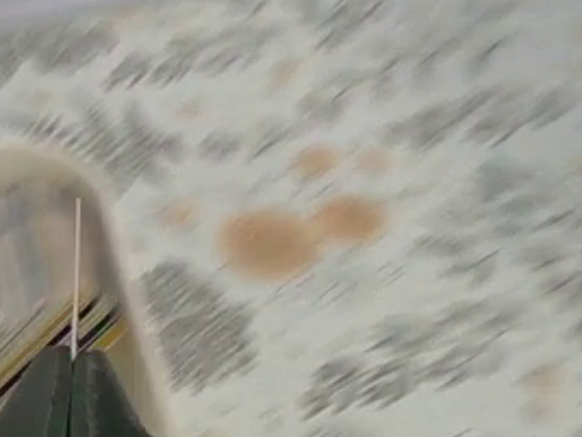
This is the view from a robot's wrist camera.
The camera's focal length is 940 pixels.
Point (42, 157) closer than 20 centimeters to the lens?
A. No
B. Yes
A. No
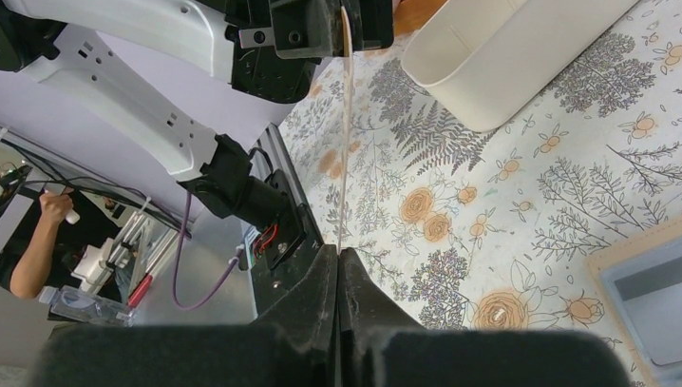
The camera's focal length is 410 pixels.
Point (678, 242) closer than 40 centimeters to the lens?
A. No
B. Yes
B. Yes
